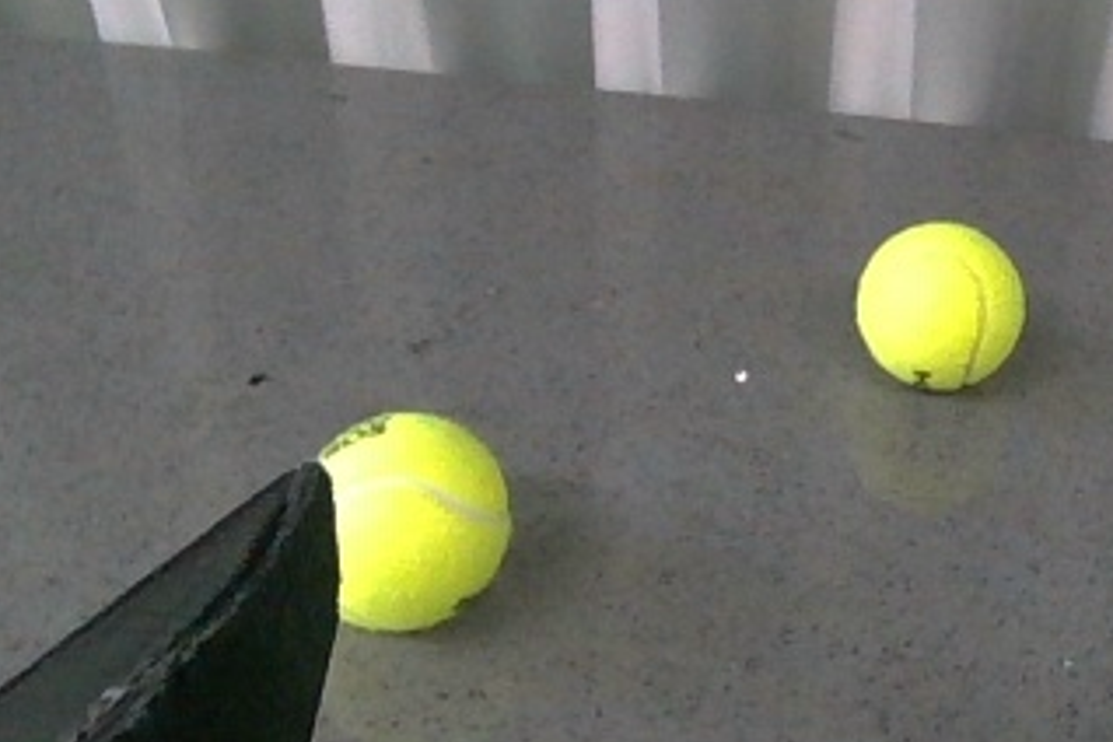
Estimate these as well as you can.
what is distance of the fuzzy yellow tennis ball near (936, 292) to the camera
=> 21.1 in
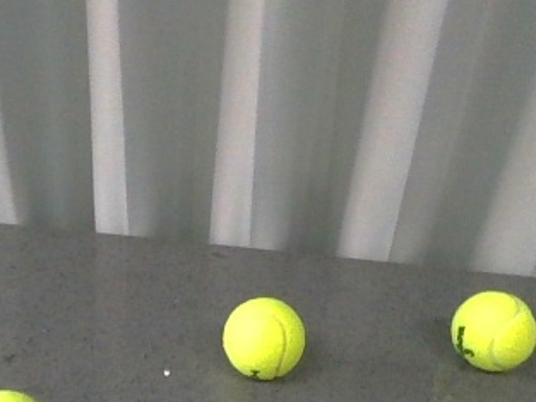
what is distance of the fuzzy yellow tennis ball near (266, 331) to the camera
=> 21.1 in
